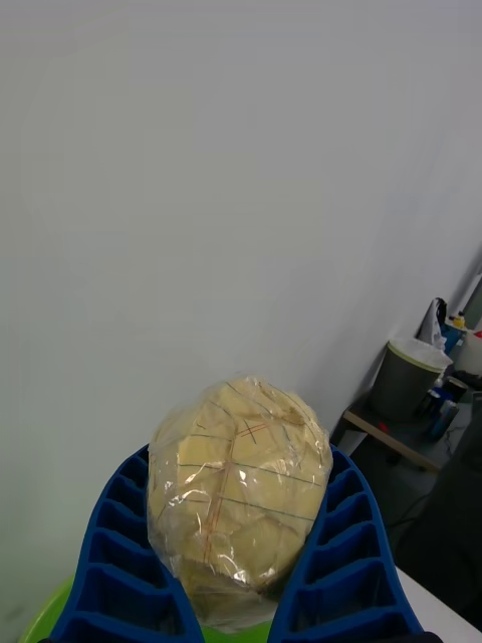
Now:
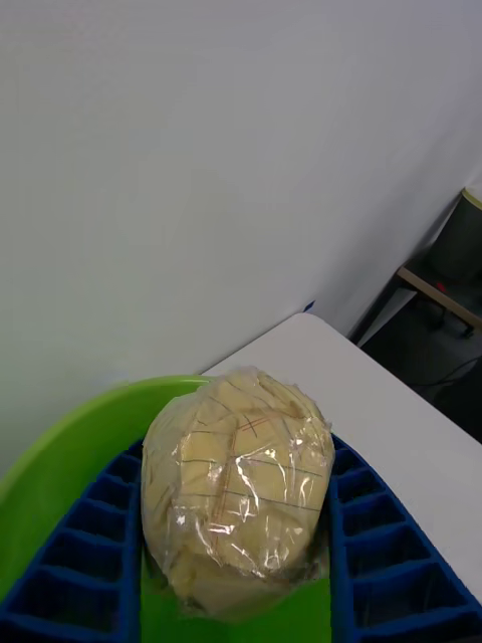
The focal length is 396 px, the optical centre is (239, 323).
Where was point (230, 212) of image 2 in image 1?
[185, 401]
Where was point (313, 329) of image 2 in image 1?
hidden
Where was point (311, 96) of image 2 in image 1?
[239, 321]
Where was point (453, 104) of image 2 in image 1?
[354, 296]
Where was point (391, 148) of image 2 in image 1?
[309, 333]
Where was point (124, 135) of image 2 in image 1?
[113, 373]
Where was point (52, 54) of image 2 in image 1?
[77, 345]
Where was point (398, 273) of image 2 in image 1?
[344, 417]
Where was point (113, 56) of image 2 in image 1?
[111, 337]
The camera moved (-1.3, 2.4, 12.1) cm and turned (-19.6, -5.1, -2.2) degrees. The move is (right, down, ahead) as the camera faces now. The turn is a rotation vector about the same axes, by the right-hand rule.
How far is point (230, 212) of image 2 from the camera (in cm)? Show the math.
In image 1: (185, 401)
Lens distortion: small
Corrected for the turn = (185, 401) rotated by (19.6, 5.1, 2.2) degrees = (221, 263)
Parallax in y = 263 - 212 = 51 px
Pixels from centre = 263 - 323 = -60 px
Depth = (focal length * move down - pixels from centre * move ahead) / parallax = (396 * 2.4 - (-60) * 12.1) / 51 = (950.4 - (-726)) / 51 = 1676.4 / 51 = 32.9 cm
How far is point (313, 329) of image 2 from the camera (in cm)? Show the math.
In image 1: hidden, so can't triangulate
Depth ~ 63.1 cm
